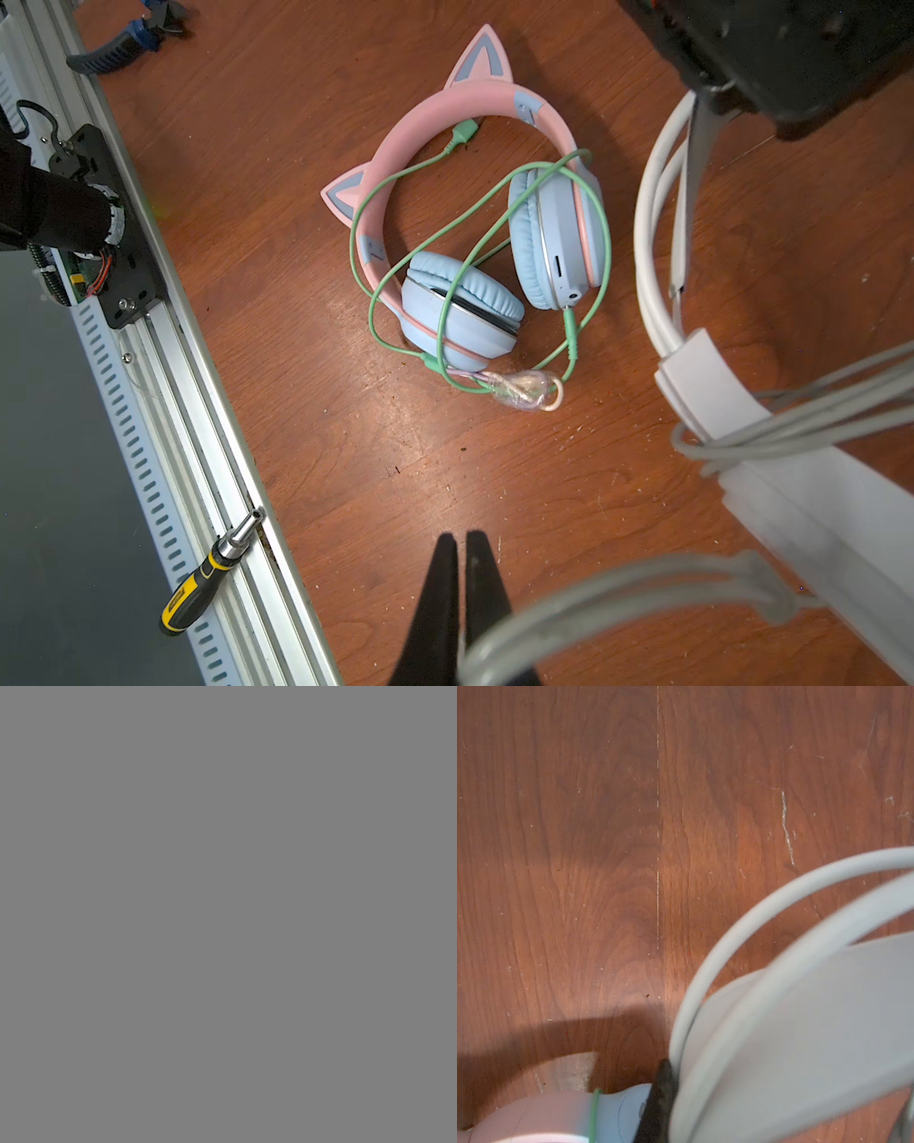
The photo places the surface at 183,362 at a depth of 38 cm.
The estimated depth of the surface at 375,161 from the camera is 29 cm.
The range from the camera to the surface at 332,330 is 34 cm.
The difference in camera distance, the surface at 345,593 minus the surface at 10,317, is -11 cm.
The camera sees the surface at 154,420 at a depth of 38 cm.
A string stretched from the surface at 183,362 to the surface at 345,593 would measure 26 cm.
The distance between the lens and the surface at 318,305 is 34 cm.
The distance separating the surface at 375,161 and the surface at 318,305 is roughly 13 cm.
